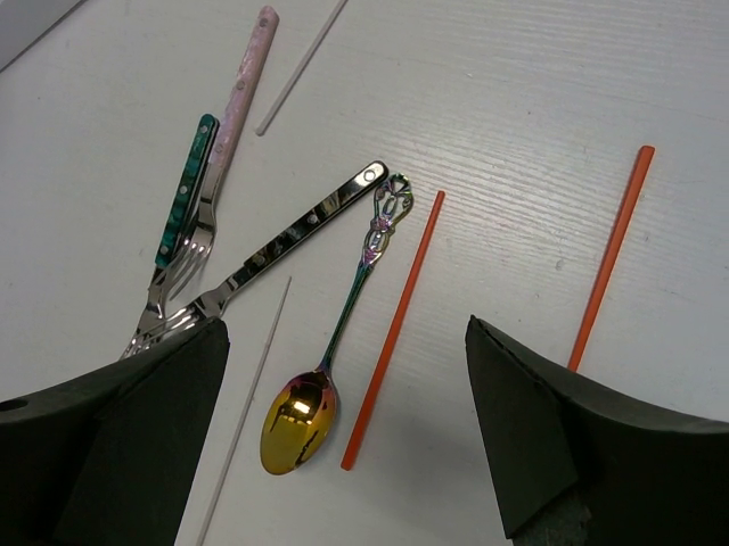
How far away is the silver fork near (x=272, y=245) from the hand's fingertips?
Answer: It's 16.5 centimetres.
To center the gripper on the red stick near (x=392, y=330), go left or right?
Answer: Should be right.
How far would the fingers have to move in a straight line to touch the rainbow gold-bowled spoon near (x=302, y=420)?
Answer: I estimate 14.5 centimetres.
how far is the hand from the pink-handled fork near (x=234, y=113) at the finger tips
Answer: approx 22.7 centimetres
Along the viewing direction, how far away is the red stick near (x=392, y=330)?
Answer: Its depth is about 28.4 centimetres.
do i go right to grab the green-handled fork near (x=182, y=206)? (Y/N)
Answer: N
Forward gap along the approach axis between gripper tips and the green-handled fork near (x=182, y=206)?
Answer: Something like 16.2 centimetres.
